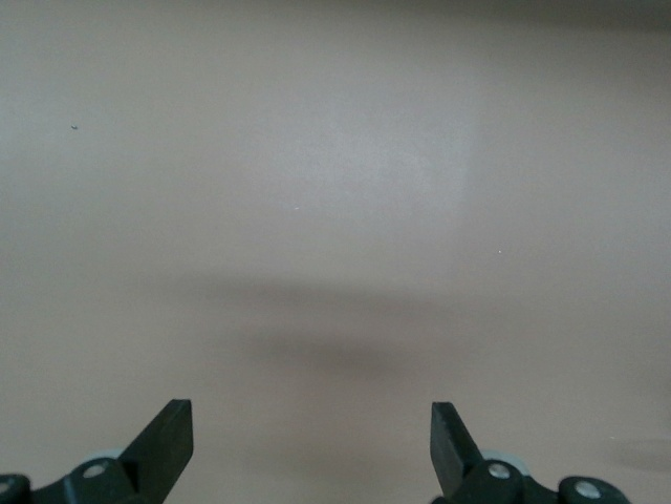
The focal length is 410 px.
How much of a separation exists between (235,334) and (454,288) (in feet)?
1.00

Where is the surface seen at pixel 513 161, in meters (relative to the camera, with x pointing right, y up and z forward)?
(0.227, 0.124, 0.527)

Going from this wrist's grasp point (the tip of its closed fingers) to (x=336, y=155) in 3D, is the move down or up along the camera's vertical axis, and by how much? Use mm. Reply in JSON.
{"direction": "up", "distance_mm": 194}

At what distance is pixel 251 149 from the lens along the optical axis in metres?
0.53

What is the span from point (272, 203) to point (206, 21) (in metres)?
0.24

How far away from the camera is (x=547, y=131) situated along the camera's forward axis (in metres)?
0.52

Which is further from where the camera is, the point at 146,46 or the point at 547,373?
the point at 547,373

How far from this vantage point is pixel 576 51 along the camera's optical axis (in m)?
0.51

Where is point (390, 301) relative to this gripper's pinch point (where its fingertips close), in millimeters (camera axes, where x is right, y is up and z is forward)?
(80, 1, 386)

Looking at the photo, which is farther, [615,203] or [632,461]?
[632,461]

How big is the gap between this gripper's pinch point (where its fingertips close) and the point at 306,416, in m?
0.44

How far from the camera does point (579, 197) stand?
0.53 m

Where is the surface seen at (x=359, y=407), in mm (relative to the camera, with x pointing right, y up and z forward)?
(28, -212, 568)

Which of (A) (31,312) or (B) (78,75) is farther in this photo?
(A) (31,312)

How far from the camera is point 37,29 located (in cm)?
52.2

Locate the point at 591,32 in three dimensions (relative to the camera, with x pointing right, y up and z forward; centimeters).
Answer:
(31.9, 28.3, 50.8)

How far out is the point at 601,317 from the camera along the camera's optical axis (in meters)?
0.55

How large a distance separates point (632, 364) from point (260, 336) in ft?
1.68

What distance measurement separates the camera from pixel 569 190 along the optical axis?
530mm

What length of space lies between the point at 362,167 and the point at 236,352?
0.999 feet

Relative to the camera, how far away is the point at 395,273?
0.55m

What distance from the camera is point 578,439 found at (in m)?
0.57

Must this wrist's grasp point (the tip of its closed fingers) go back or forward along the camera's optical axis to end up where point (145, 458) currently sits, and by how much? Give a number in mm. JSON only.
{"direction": "back", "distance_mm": 49}

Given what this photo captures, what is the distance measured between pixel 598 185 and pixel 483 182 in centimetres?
15.0

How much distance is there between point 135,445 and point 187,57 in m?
0.53
